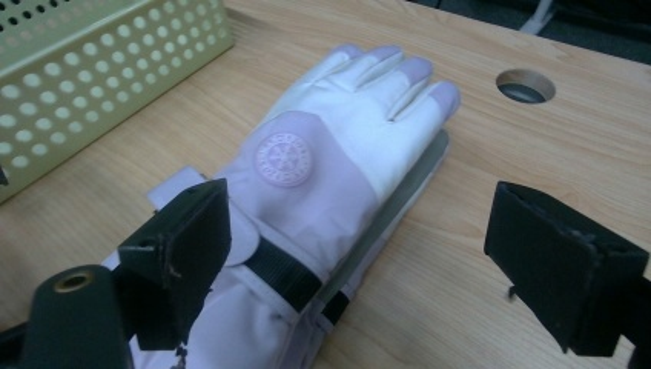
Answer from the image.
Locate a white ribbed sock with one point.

I don't see any white ribbed sock in this image.

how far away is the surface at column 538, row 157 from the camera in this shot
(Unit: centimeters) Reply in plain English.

The distance from the camera to the surface at column 538, row 157 is 25.1 cm.

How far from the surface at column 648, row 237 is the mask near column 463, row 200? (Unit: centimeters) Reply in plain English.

I can't see the mask here.

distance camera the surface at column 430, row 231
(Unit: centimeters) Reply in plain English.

The surface at column 430, row 231 has a depth from the camera of 22.1 cm.

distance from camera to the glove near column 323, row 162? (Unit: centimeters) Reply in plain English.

The glove near column 323, row 162 appears at a camera distance of 17.1 cm.

